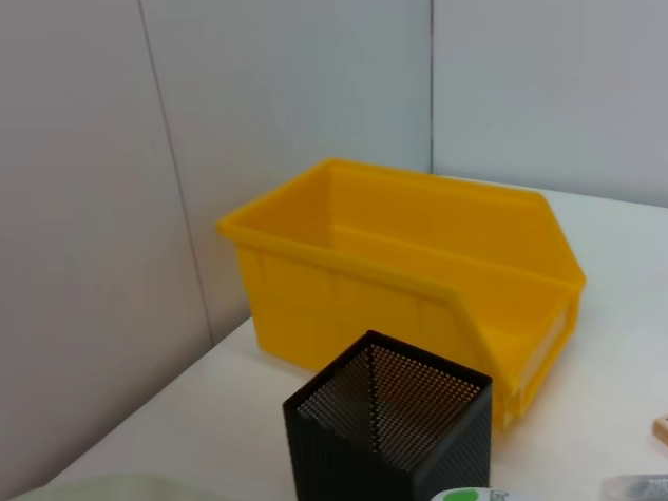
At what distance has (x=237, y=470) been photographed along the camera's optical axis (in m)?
0.41

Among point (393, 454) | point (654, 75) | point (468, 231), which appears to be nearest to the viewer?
point (393, 454)

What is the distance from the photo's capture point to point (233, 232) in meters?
0.44

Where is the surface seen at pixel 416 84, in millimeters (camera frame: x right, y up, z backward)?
(94, 190, -742)

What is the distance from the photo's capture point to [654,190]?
27.21 inches

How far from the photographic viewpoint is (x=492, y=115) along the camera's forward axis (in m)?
0.74

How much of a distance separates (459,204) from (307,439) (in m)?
0.25

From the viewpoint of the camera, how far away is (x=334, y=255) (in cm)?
39.5

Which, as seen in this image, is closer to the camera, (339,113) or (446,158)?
(339,113)

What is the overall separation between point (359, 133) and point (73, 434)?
0.39 meters

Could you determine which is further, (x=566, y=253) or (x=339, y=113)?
(x=339, y=113)

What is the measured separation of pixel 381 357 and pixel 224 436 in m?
0.15

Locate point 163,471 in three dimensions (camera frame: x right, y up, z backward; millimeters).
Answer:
(-109, -141, -410)

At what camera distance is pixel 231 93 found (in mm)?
500

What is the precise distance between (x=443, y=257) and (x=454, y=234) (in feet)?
0.07

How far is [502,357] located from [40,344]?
31.7 centimetres

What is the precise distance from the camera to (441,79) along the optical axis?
2.480 ft

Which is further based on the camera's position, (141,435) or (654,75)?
(654,75)

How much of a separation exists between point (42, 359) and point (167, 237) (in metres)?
0.12

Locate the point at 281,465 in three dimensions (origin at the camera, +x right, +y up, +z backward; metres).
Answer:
(-0.033, -0.136, -0.407)

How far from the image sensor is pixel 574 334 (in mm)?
500

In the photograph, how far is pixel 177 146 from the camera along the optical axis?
46.7cm

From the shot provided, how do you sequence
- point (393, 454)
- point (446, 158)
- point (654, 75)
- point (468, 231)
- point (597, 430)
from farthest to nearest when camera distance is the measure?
point (446, 158) > point (654, 75) > point (468, 231) > point (597, 430) > point (393, 454)
